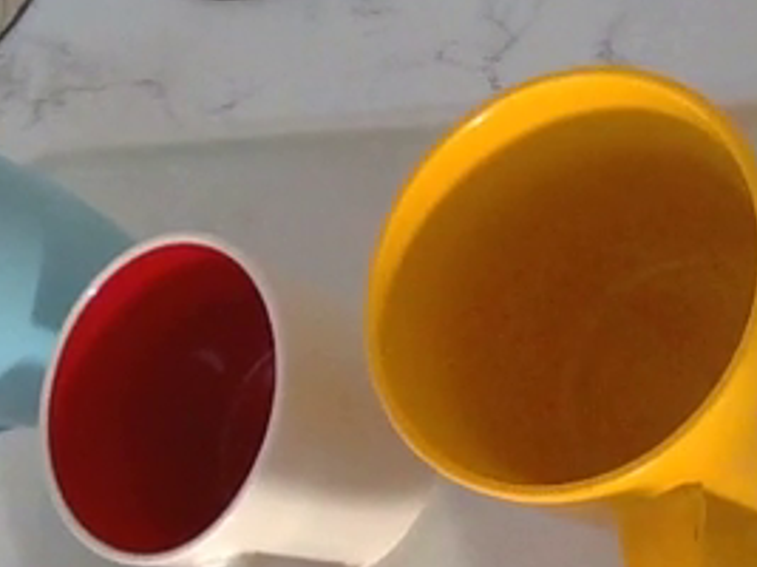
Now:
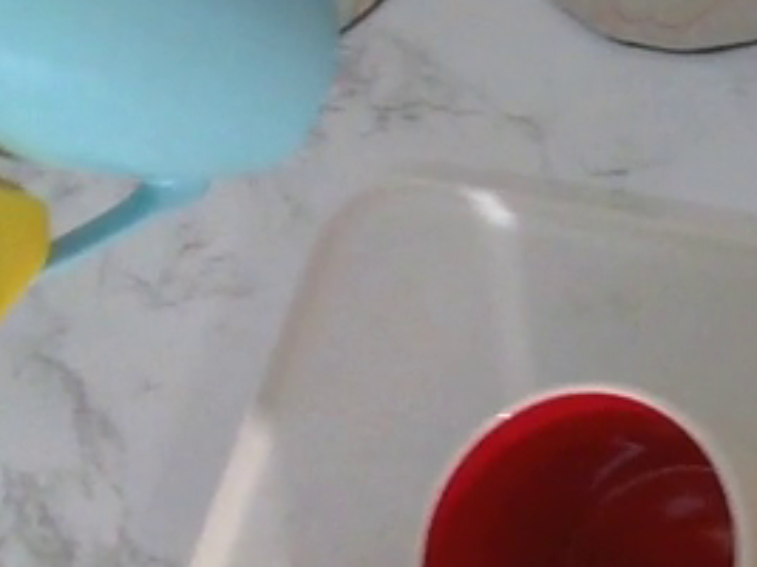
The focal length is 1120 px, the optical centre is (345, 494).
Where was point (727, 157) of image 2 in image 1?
[308, 71]
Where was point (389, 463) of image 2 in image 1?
hidden
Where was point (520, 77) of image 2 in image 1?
[141, 47]
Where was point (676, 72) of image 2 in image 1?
[260, 12]
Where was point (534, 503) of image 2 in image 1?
[166, 383]
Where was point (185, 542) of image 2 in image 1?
out of view
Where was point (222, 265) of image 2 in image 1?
out of view
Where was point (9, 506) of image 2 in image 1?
out of view
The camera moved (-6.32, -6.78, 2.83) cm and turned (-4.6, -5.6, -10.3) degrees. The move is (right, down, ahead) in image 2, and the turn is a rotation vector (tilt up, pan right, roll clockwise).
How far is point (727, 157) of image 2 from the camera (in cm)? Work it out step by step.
In image 1: (308, 71)
Lens distortion: small
Corrected for the turn = (308, 71) rotated by (4.6, 5.6, 10.3) degrees = (505, -27)
Shift in x = 505 - 727 = -222 px
Pixels from centre = 505 - 345 = 160 px
Depth = (focal length * move right - pixels from centre * move ahead) / shift = (1120 * (-6.32) - 160 * 2.83) / (-222) = (-7078.4 - 452.8) / (-222) = -7531.2 / (-222) = 33.9 cm
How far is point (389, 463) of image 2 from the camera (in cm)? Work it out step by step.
In image 1: hidden, so can't triangulate
Estimated depth ~ 38.7 cm
